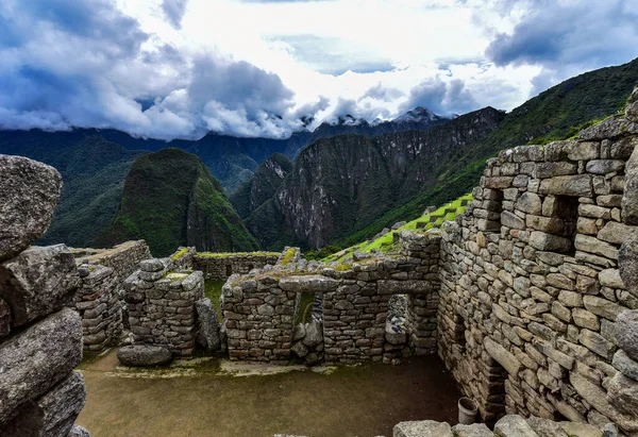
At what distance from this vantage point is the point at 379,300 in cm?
831

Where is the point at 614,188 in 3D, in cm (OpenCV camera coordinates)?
(344, -35, 364)

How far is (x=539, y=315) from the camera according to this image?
4914 mm

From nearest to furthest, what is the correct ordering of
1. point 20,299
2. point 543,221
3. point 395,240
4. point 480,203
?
point 20,299 < point 543,221 < point 480,203 < point 395,240

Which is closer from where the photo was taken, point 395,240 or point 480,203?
point 480,203

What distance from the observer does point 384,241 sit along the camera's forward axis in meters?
13.3

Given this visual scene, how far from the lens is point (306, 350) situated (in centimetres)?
851

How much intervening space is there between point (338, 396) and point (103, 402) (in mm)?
5403

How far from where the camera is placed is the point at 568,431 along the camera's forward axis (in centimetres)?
350

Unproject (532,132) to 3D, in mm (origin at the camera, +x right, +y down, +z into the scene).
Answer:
(51378, -20756, 75188)

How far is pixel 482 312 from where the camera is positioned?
6516 millimetres

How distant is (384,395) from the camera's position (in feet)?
24.6

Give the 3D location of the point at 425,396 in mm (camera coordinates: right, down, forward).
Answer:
(2561, 4255, 7477)

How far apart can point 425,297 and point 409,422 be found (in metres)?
4.90

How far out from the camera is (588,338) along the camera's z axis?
403 cm

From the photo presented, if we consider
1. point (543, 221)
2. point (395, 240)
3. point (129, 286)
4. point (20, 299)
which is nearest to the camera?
point (20, 299)

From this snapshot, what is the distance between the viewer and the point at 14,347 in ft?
6.36

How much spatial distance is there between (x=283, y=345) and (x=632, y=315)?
24.7 feet

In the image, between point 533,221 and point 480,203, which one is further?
point 480,203

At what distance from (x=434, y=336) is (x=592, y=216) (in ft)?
19.4

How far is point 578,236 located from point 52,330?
5712mm

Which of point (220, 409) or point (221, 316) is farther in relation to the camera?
point (221, 316)

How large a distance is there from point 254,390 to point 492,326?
555 centimetres
